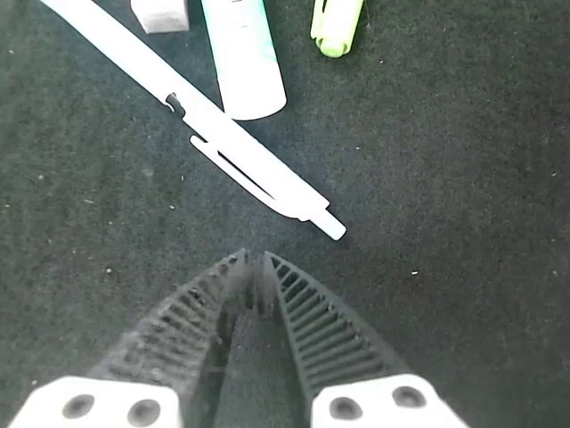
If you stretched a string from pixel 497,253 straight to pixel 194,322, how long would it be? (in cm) 10.5 centimetres.
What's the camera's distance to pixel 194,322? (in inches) 3.8 inches.
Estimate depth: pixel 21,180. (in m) 0.141 metres.
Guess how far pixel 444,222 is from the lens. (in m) 0.140 metres.
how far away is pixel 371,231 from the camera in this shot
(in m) 0.140 metres.
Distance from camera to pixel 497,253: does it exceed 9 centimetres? Yes.
